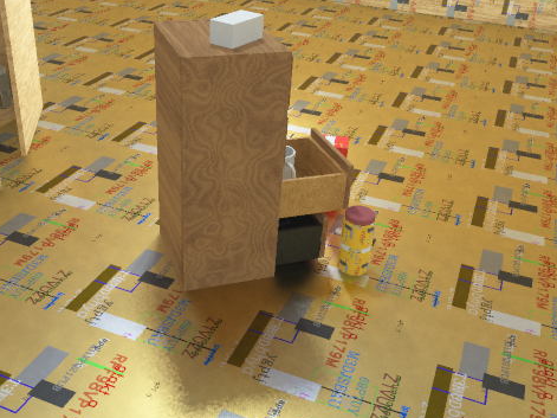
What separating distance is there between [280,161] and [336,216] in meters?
0.43

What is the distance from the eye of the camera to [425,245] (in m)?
1.60

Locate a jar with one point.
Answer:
(356, 240)

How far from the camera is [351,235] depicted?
1.42 metres

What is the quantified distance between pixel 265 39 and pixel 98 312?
634 millimetres

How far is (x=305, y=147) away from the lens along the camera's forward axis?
156.7 cm

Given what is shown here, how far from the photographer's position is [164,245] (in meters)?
1.52

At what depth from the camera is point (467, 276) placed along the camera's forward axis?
1.50 meters

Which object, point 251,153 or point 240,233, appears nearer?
point 251,153

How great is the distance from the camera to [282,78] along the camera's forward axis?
121.1cm

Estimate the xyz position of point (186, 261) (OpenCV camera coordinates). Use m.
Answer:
(-0.191, 0.108, 1.342)

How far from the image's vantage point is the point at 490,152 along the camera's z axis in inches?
82.65

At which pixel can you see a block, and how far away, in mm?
(235,29), 1173 mm

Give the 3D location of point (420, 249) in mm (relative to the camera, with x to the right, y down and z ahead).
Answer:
(341, 97, 1586)

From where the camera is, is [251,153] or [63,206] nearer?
[251,153]

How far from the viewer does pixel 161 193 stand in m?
1.48

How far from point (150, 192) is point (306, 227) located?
50.7cm

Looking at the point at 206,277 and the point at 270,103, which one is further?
the point at 206,277

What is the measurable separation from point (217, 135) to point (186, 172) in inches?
3.64
